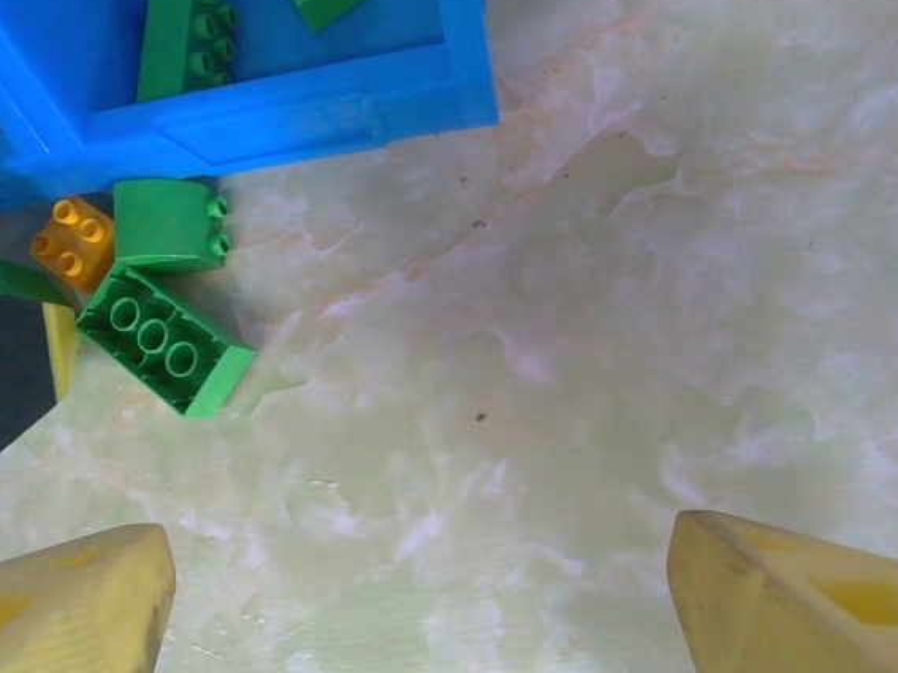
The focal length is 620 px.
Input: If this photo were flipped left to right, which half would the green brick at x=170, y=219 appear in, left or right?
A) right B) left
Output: A) right
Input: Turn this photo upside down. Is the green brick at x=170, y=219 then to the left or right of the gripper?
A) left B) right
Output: B) right
